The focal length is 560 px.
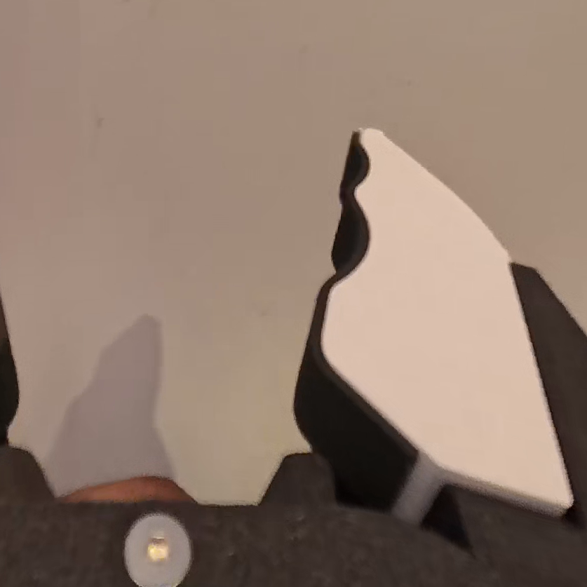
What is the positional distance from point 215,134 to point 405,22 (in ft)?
0.50

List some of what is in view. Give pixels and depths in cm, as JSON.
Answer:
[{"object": "grey tabletop", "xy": [219, 15], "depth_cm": 29.4}]

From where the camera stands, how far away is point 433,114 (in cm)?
31.6

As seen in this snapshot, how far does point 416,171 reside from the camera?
11.3 centimetres

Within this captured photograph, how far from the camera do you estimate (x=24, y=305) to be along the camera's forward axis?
213 mm

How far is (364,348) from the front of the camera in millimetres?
80

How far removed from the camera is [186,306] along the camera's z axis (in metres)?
0.24

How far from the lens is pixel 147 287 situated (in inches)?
9.16

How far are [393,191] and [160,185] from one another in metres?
0.16

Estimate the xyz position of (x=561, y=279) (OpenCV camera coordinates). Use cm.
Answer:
(11.9, -1.2, 30.2)

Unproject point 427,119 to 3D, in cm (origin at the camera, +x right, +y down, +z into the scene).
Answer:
(7.0, -9.6, 31.3)

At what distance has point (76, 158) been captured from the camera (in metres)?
0.24

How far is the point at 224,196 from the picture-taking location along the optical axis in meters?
0.26
